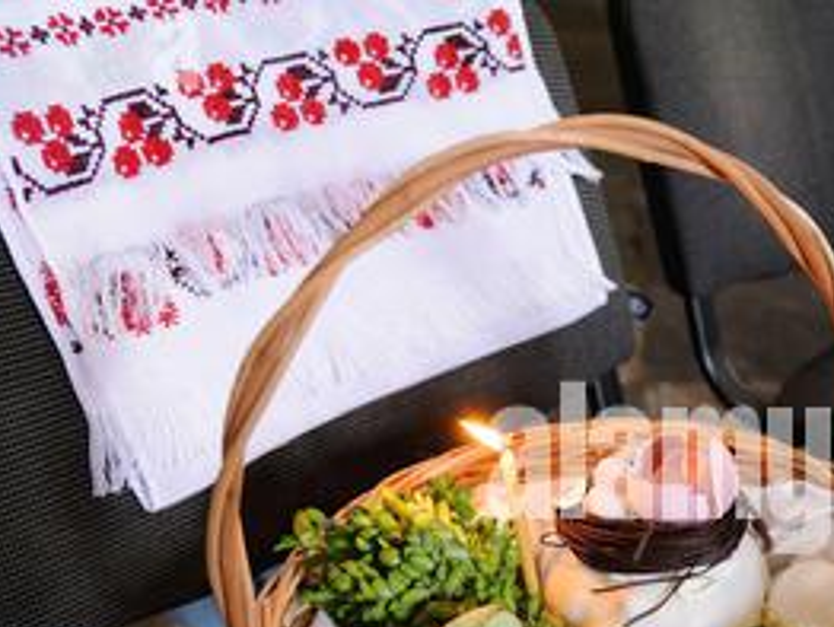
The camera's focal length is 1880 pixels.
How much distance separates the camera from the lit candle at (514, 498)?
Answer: ~961 mm
